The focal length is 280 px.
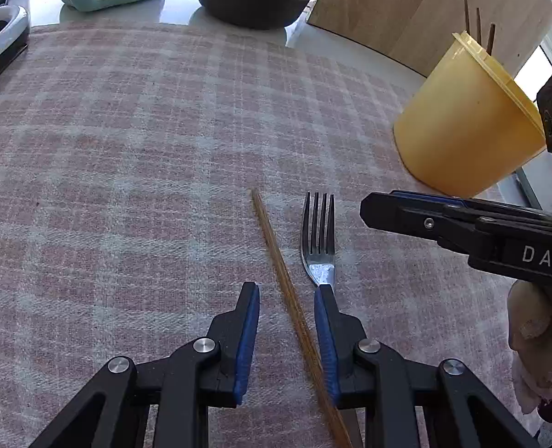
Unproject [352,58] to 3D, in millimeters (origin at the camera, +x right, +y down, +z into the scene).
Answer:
(113, -251, 363)

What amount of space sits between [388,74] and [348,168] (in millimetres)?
282

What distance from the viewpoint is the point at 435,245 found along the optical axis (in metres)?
0.224

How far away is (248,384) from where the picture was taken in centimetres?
12.6

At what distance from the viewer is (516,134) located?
0.168 metres

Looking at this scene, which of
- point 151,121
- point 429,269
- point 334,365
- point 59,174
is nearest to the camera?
point 334,365

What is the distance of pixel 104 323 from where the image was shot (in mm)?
115

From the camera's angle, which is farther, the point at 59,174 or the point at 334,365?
the point at 59,174

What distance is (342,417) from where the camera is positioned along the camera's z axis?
130 millimetres

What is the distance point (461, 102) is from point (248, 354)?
239 mm

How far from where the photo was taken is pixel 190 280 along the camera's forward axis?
0.464ft

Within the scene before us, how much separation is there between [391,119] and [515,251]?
10.67 inches

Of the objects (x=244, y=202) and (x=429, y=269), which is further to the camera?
(x=429, y=269)

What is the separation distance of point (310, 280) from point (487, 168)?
0.212 metres

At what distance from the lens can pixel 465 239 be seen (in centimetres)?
9.1

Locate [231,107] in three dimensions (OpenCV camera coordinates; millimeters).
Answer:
(-36, -92, 210)

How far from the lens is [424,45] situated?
41.3 cm

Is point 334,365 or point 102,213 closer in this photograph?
point 334,365

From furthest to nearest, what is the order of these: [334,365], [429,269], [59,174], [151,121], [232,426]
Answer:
1. [429,269]
2. [151,121]
3. [59,174]
4. [232,426]
5. [334,365]

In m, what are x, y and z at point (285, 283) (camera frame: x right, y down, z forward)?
(0.005, 0.034, 0.158)

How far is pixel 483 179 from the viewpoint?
0.233 m

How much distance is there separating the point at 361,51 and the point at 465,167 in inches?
11.72

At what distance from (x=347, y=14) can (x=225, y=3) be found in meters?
0.223
